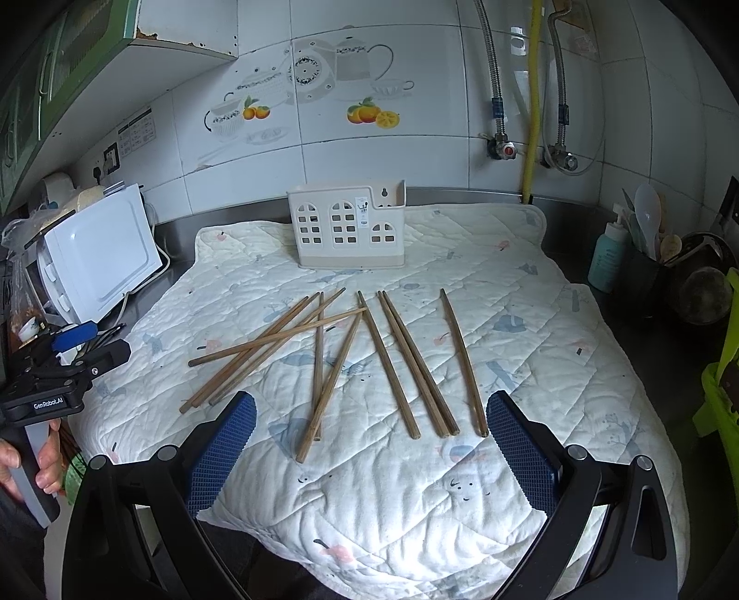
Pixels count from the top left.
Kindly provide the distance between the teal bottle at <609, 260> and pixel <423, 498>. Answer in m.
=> 0.474 m
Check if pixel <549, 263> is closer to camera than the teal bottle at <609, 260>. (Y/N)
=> N
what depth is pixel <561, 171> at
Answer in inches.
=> 16.1 in
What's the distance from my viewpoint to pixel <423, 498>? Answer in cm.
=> 17.4 cm
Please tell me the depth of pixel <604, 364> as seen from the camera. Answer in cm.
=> 24.7 cm
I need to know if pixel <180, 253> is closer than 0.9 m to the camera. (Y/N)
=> Y
